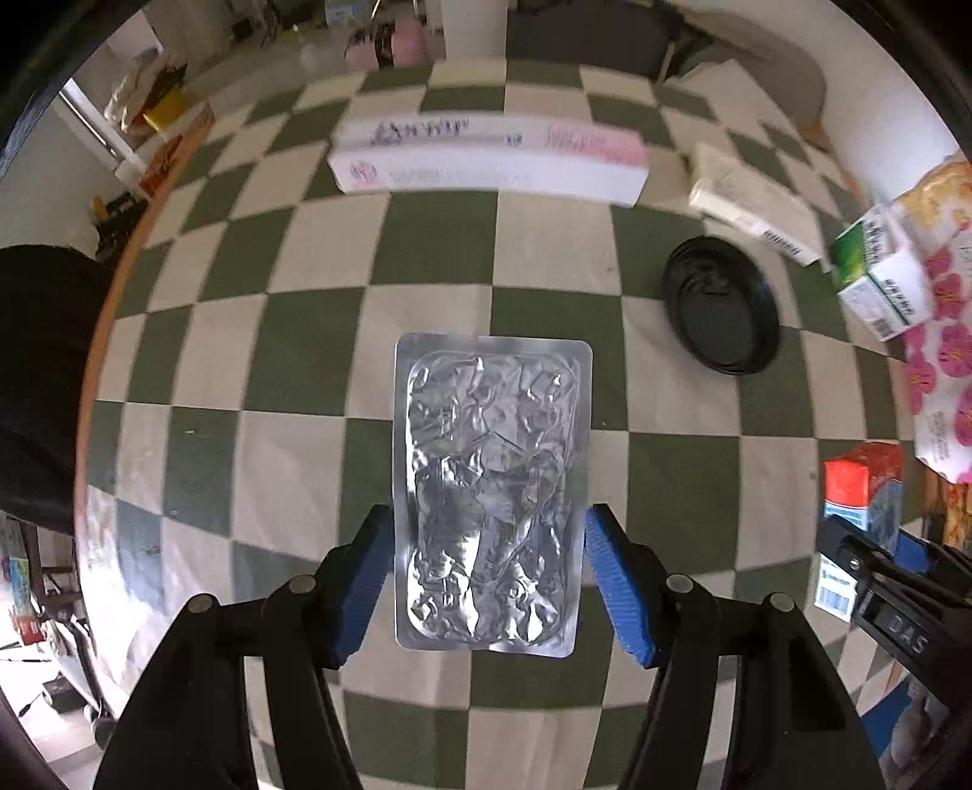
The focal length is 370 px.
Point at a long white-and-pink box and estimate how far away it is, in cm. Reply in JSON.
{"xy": [486, 157], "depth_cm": 21.7}
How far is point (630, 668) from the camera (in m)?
0.175
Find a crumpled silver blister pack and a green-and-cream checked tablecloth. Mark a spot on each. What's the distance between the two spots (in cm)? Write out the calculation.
Crumpled silver blister pack: pixel (491, 485), depth ≈ 12.4 cm
Green-and-cream checked tablecloth: pixel (304, 339), depth ≈ 21.7 cm
Difference across the image ≈ 14.1 cm
Depth difference = 21.7 − 12.4 = 9.3 cm
Straight-line distance = √(difference across the image² + depth difference²) = √(14.1² + 9.3²) = 16.9 cm
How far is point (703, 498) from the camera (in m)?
0.195
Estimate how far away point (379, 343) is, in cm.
21.6
